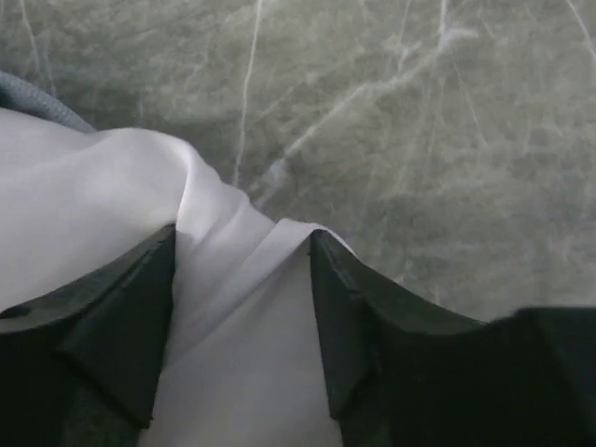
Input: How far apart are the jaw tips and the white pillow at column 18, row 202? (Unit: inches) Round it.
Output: Roughly 3 inches
